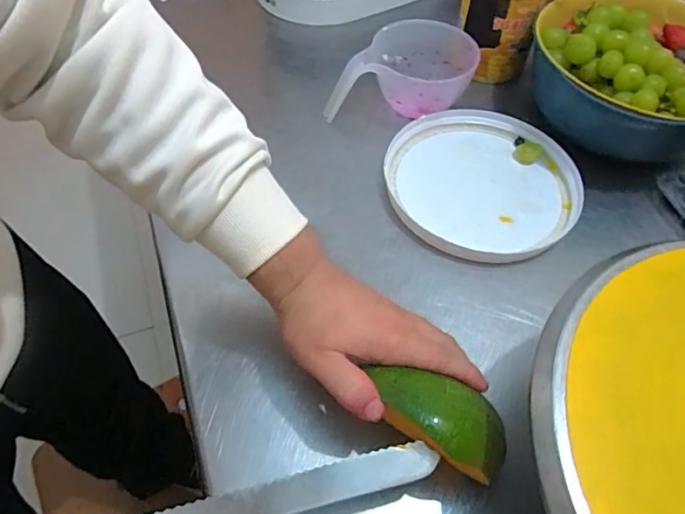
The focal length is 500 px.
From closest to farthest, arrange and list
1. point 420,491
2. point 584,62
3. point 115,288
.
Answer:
point 420,491 → point 584,62 → point 115,288

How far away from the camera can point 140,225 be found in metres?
1.43

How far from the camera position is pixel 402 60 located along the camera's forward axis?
2.043ft

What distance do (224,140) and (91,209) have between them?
123.6cm

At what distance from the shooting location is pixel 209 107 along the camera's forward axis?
12.60 inches

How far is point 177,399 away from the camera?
3.936 feet

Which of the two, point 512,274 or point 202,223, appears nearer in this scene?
point 202,223

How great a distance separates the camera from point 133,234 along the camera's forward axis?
1420 mm

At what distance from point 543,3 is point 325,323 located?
0.48 meters

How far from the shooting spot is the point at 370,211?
0.51 meters

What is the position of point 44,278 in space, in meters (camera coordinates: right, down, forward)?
(-0.384, 0.028, 0.659)

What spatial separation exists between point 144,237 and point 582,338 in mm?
1343

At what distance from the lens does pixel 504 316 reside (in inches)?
17.37

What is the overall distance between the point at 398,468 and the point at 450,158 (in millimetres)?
361

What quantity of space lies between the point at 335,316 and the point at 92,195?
1.27 meters

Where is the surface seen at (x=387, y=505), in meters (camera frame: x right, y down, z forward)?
(0.033, 0.178, 0.355)

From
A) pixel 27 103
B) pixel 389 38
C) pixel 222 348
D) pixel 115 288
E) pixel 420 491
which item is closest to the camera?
pixel 27 103

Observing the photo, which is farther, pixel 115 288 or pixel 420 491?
pixel 115 288

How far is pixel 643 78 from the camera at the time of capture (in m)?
0.49

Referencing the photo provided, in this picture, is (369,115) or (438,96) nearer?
(438,96)

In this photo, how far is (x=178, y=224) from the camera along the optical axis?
13.31 inches

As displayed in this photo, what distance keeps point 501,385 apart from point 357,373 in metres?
0.15

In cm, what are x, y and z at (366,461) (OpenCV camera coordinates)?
(1.6, 13.2, 32.1)
